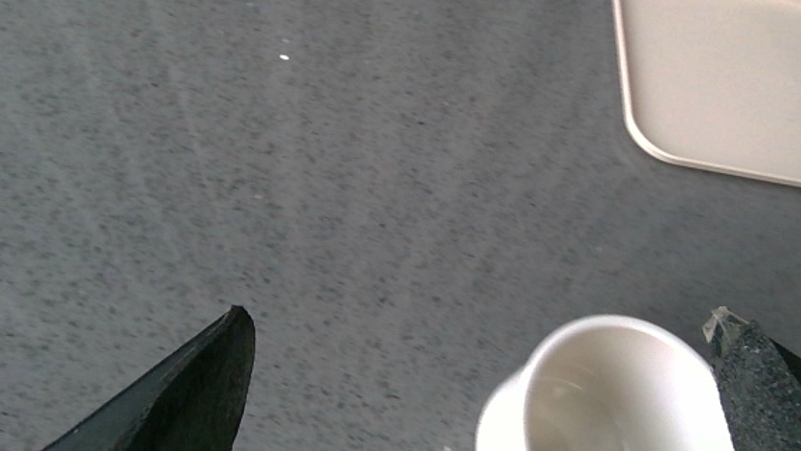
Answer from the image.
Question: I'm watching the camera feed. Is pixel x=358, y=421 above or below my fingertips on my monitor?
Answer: below

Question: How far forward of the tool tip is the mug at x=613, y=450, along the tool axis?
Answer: 10.8 cm

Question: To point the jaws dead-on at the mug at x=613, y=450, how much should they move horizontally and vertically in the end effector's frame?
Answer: right 8.6 cm, then down 17.9 cm

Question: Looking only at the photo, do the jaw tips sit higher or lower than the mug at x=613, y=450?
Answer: higher

